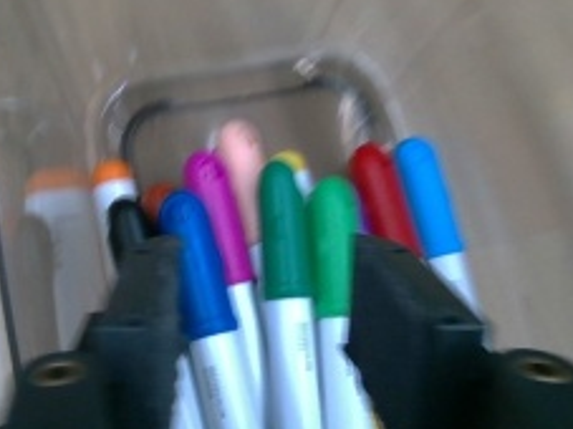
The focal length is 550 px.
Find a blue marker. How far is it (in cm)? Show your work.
Pixel: (198, 263)
Opposite edges: (198, 374), (240, 364)
Apparent span = √((240 - 198)² + (374 - 364)²) = 43 px
Real span ≈ 1.3 cm
Depth = focal length × real span / apparent span = 550 × 1.3 / 43 = 16.6 cm
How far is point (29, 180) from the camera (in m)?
0.205
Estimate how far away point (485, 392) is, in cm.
7.0
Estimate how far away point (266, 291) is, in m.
0.179
